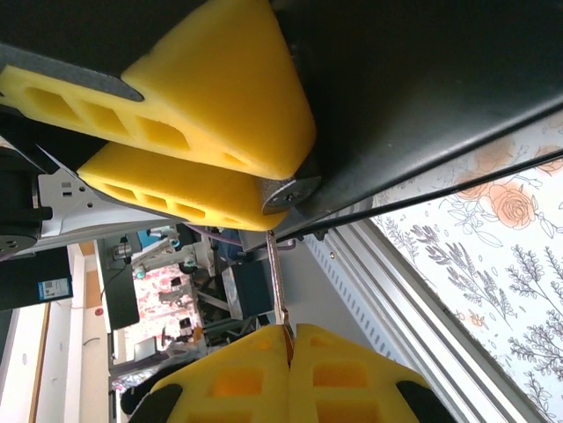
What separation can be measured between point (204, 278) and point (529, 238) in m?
3.821

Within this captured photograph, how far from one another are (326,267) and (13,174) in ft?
1.274

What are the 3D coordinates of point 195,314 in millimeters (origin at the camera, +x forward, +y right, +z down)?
(3677, -948, 1102)

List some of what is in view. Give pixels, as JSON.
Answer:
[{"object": "silver key", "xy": [276, 283]}]

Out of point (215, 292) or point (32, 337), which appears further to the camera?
point (32, 337)

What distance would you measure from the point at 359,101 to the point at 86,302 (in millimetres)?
6323

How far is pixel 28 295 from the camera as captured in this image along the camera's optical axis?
84.9cm

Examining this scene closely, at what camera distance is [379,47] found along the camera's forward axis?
0.063 metres

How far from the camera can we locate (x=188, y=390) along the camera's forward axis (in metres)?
0.061

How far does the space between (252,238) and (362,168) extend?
9.5 cm

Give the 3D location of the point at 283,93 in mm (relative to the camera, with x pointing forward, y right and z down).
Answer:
(73, 0, -25)

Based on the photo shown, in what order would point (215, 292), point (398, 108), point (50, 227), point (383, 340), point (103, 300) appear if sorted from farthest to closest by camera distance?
1. point (215, 292)
2. point (103, 300)
3. point (383, 340)
4. point (50, 227)
5. point (398, 108)

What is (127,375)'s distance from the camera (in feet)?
10.838

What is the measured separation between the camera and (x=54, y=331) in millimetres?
4656

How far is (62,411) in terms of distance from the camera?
403.2 cm

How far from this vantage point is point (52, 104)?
7.1 cm

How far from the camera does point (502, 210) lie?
23.3cm

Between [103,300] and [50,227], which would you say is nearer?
[50,227]
